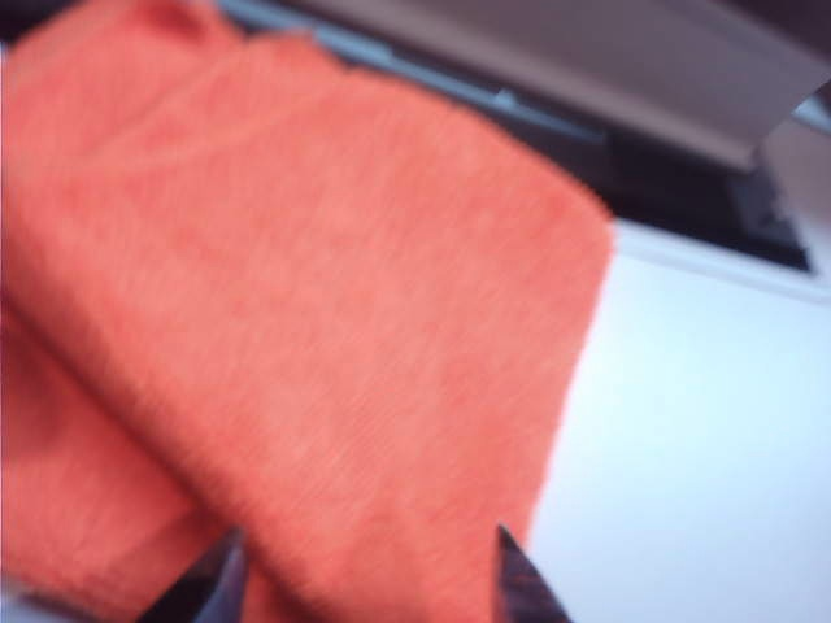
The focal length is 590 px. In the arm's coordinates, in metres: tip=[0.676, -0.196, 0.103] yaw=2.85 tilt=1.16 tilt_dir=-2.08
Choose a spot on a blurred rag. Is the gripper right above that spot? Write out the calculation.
Blurred rag: pixel (326, 299)
Where the gripper would land: (308, 579)
Offset right in the picture: about -0.005 m (measured parallel to the ground, though from here the point appears right of the landing spot)
Offset up in the picture: about 0.068 m
Picture right, in the arm's axes = (cos(yaw), sin(yaw)) = (cos(2.85), sin(2.85)) = (-0.958, 0.287)
Picture up, in the arm's axes = (-sin(yaw), cos(yaw)) = (-0.287, -0.958)
Move = offset right * picture right + offset up * picture up = -0.005 * (-0.958, 0.287) + 0.068 * (-0.287, -0.958) = (-0.015, -0.067) m
Target = tip + move = (0.676, -0.196) + (-0.015, -0.067) = (0.661, -0.263) m
Distance to move = sqrt((-0.015)^2 + (-0.067)^2) = 0.069 m
Lined up (within 0.02 m)? 0.069 >= 0.02, so no
